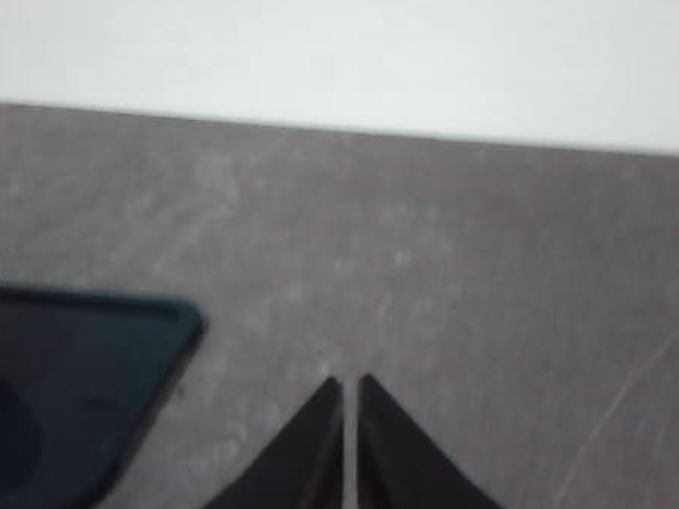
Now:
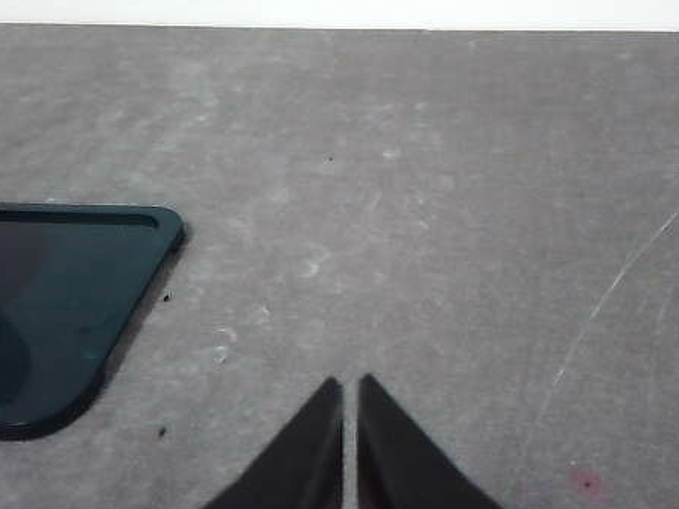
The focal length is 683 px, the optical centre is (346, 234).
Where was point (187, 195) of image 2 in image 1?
[206, 287]
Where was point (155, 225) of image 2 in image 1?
[175, 317]
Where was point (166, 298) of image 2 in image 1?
[181, 392]
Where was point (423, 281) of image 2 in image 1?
[429, 389]
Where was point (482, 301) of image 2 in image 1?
[486, 413]
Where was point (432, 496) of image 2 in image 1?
on the gripper
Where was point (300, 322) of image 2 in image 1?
hidden
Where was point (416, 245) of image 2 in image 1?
[424, 351]
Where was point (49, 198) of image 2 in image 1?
[74, 282]
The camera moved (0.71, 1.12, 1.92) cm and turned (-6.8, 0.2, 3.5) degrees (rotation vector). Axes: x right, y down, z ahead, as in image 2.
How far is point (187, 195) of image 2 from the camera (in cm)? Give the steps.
Same point in image 1: (206, 287)
Lens distortion: small
With the camera's turn undone = (206, 287) rotated by (6.8, -0.2, -3.5) degrees = (205, 214)
Disparity in y = 214 - 195 = 19 px
Pixels from centre = 214 - 234 = -20 px
Depth = (focal length * move down - pixels from centre * move ahead) / disparity = (683 * 1.12 - (-20) * 1.92) / 19 = (764.96 - (-38.4)) / 19 = 803.36 / 19 = 42.3 cm
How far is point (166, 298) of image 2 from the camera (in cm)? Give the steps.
Same point in image 1: (181, 392)
Lens distortion: small
With the camera's turn undone = (181, 392) rotated by (6.8, -0.2, -3.5) degrees = (189, 318)
Disparity in x = 189 - 166 = 23 px
Pixels from centre = 189 - 346 = -157 px
Depth = (focal length * move right - pixels from centre * move ahead) / disparity = (683 * 0.71 - (-157) * 1.92) / 23 = (484.93 - (-301.44)) / 23 = 786.37 / 23 = 34.2 cm
